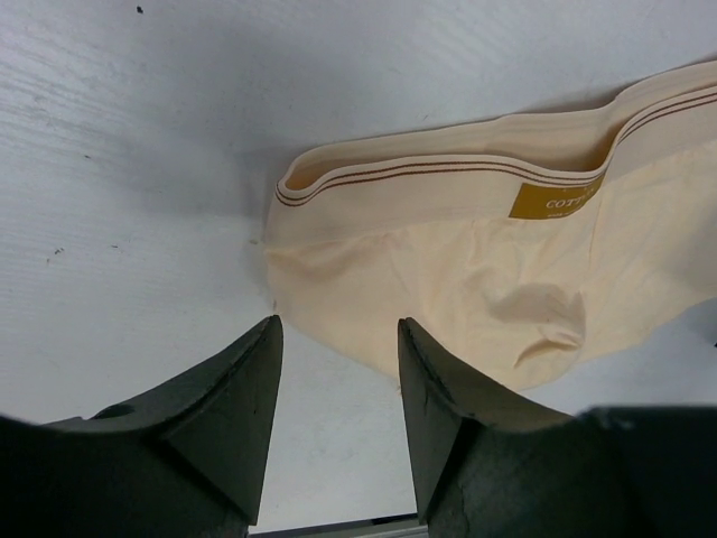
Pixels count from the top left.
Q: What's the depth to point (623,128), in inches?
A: 8.2 in.
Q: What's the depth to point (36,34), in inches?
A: 4.8 in.
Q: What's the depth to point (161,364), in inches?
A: 8.4 in.
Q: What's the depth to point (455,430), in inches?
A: 2.6 in.
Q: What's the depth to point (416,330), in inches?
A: 5.1 in.
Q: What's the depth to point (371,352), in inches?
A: 9.6 in.
